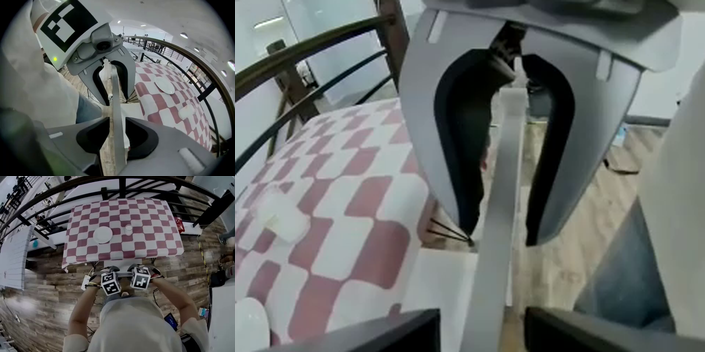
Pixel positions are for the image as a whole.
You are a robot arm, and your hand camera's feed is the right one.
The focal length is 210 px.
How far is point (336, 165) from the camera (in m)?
0.371
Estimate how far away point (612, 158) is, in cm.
129.7
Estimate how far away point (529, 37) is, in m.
0.082
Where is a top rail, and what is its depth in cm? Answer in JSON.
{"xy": [487, 254], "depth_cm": 9.8}
